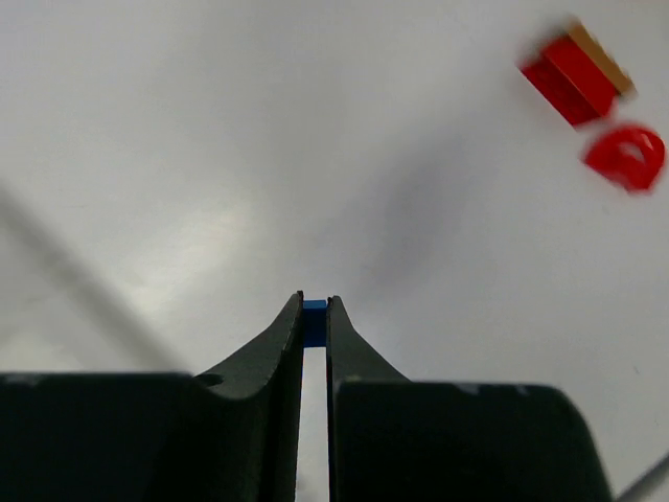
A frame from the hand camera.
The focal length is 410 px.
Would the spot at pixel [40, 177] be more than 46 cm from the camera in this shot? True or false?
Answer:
False
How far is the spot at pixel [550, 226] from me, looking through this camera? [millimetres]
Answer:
Depth: 282 mm.
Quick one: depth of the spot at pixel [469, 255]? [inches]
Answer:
Looks like 11 in.
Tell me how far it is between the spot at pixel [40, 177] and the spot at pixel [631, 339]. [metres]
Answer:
Estimated: 0.42 m.
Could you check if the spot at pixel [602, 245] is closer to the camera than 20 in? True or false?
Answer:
True
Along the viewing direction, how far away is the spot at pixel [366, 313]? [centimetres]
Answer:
The depth is 28 cm.
